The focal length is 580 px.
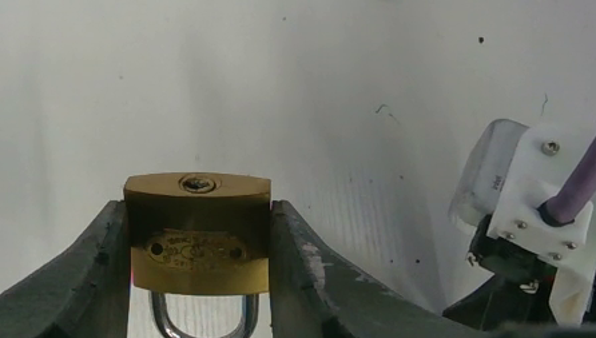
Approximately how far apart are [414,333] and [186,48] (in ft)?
0.873

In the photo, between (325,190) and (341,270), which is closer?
(341,270)

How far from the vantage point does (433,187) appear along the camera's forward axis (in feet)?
1.238

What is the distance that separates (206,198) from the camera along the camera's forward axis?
0.134 m

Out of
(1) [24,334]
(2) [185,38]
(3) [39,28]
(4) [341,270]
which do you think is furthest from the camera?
(2) [185,38]

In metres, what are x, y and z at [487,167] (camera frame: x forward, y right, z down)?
(0.213, 0.064, -0.001)

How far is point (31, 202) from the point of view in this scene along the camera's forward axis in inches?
10.46

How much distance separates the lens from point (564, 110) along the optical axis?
0.440 meters

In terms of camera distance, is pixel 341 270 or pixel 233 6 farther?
pixel 233 6

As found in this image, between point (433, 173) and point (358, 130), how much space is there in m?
0.058

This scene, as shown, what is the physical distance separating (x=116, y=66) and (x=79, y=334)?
9.47 inches

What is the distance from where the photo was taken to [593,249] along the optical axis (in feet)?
0.677

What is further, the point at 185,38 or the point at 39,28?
the point at 185,38

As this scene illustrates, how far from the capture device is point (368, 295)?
91 millimetres

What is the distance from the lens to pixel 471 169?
22.1 centimetres

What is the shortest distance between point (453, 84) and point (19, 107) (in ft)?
0.894

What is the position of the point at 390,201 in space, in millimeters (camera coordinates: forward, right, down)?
(361, 54, 19)

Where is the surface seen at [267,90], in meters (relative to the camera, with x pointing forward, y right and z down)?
(0.334, -0.018, -0.046)

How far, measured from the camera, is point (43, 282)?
90 mm

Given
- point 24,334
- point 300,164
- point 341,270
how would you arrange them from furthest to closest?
point 300,164, point 341,270, point 24,334

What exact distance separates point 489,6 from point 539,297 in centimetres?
24.8

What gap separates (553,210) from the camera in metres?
0.189

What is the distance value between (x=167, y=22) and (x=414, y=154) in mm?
172
